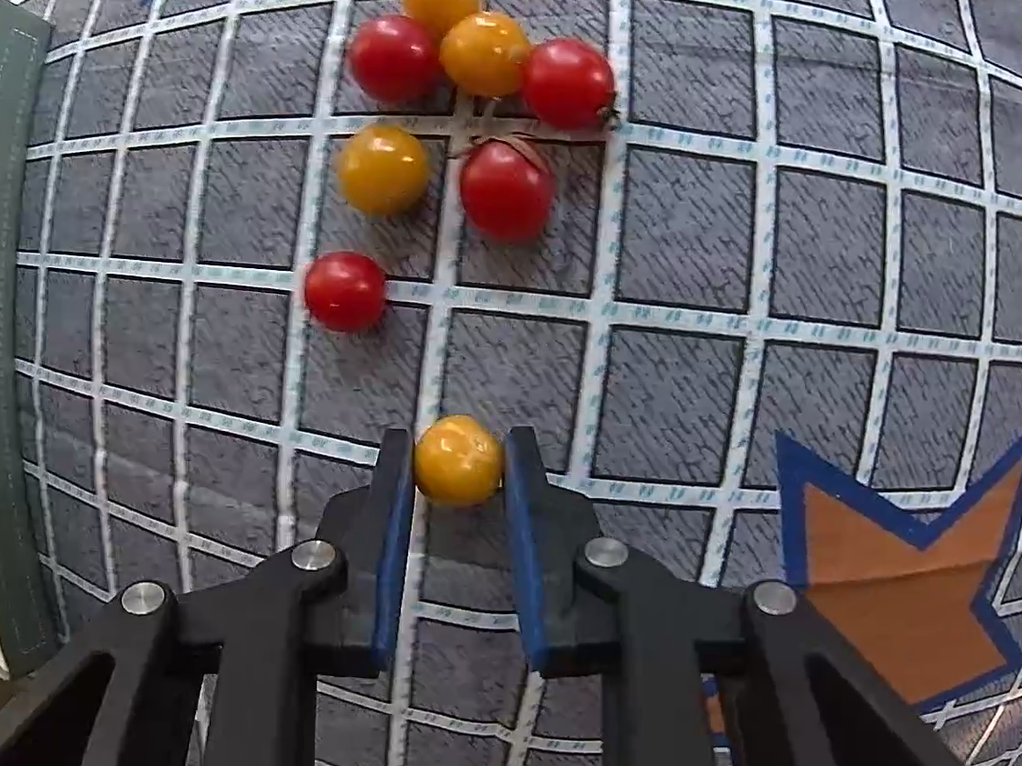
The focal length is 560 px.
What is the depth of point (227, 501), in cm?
15.4
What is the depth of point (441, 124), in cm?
13.9
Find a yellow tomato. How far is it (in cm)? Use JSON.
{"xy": [457, 460], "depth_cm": 12.0}
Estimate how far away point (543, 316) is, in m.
0.133
